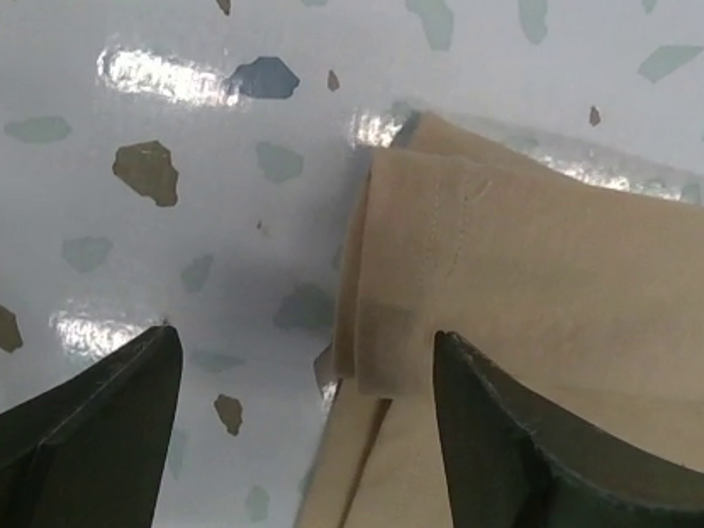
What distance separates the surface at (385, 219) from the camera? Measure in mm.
Roughly 157 millimeters.
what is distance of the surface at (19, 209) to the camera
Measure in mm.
Roughly 172 millimeters.
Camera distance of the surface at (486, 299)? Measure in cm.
Roughly 16.6 centimeters.
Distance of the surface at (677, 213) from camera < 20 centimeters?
Yep.
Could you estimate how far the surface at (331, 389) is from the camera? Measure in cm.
Roughly 18.9 centimeters.
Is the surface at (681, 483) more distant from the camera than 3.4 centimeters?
Yep.
